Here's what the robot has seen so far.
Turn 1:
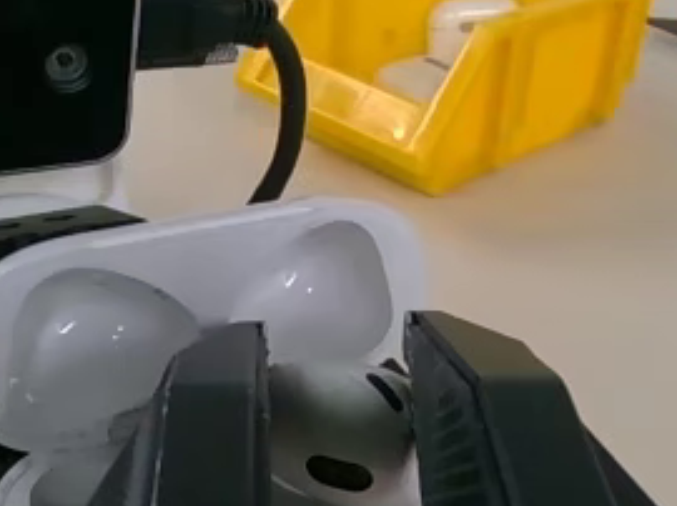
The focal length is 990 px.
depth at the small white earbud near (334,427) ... 10.5 cm
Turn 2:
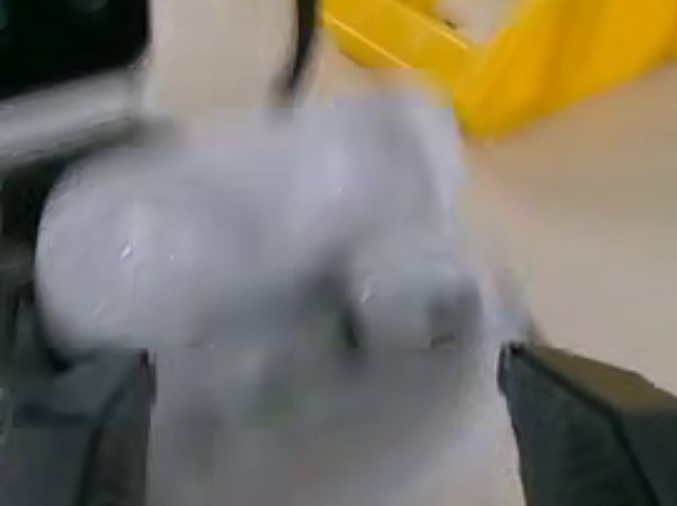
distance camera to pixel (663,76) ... 50.3 cm
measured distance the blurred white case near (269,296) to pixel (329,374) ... 1.2 cm
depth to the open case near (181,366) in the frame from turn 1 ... 8.2 cm
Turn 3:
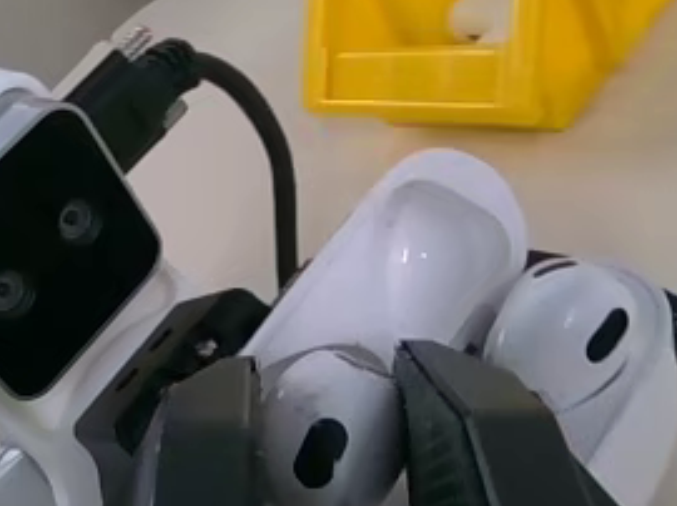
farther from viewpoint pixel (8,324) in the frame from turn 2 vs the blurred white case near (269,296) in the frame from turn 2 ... pixel (8,324) in the frame from turn 2
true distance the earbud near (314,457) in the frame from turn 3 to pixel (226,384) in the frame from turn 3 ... 1.4 cm
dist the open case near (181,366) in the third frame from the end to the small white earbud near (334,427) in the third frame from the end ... 2.8 cm
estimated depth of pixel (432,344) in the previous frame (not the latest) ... 11.8 cm
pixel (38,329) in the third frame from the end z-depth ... 10.1 cm
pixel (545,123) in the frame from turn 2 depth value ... 46.2 cm
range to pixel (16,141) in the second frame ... 18.7 cm
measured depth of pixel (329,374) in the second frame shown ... 11.9 cm
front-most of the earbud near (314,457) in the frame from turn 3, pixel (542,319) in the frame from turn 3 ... the earbud near (314,457) in the frame from turn 3
